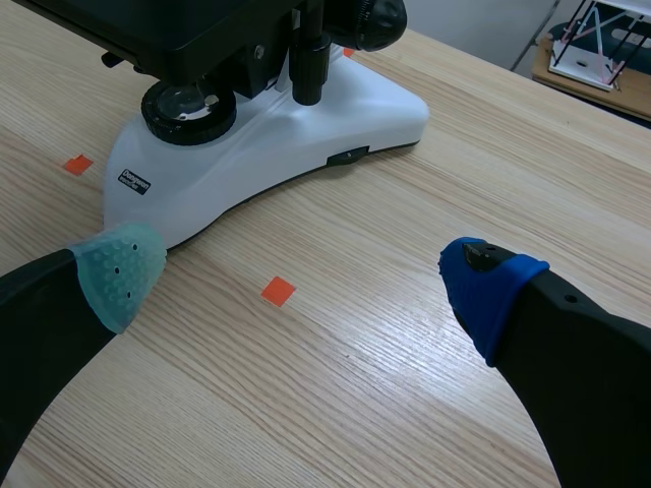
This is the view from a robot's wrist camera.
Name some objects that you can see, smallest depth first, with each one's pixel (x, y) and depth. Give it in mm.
white microscope: [251, 98], 304 mm
orange tape square: [278, 291], 305 mm
orange tape square: [76, 166], 347 mm
white metal stand: [598, 70], 965 mm

